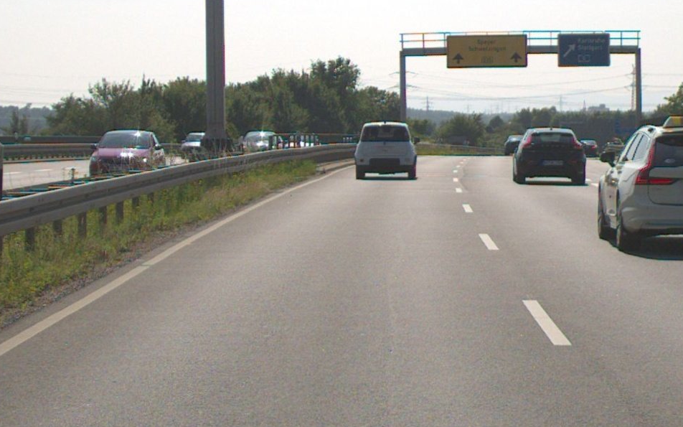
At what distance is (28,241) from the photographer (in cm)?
2323

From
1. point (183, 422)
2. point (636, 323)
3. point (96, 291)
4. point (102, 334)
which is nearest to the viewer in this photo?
point (183, 422)

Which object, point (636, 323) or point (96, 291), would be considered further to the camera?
point (96, 291)

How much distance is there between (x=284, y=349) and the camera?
1642cm

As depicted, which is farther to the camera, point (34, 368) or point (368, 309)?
point (368, 309)

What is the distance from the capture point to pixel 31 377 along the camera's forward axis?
14.5 m

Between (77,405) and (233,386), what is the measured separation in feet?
4.23

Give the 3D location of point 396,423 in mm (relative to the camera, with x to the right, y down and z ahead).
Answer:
(279, 1060, 12542)

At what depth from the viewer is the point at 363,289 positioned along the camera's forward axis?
2206 centimetres

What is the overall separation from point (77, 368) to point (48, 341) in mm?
1819

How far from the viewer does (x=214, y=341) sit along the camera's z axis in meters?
17.0

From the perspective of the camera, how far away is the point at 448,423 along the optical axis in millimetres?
12410

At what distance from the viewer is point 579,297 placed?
70.0ft

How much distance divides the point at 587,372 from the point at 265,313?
4.63m

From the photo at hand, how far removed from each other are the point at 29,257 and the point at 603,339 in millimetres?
7409

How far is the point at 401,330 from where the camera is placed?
58.6 ft

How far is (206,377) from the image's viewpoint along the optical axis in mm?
14675

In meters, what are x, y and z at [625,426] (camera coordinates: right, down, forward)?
(1.46, 1.08, 12.58)

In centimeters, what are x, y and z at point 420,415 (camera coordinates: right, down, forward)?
(41, 105, 1295)

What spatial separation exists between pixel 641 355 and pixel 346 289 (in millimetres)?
6141

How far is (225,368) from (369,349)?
1626 mm

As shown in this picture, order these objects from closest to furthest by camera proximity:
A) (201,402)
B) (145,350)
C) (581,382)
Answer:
(201,402), (581,382), (145,350)

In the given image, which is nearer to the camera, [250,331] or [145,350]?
[145,350]
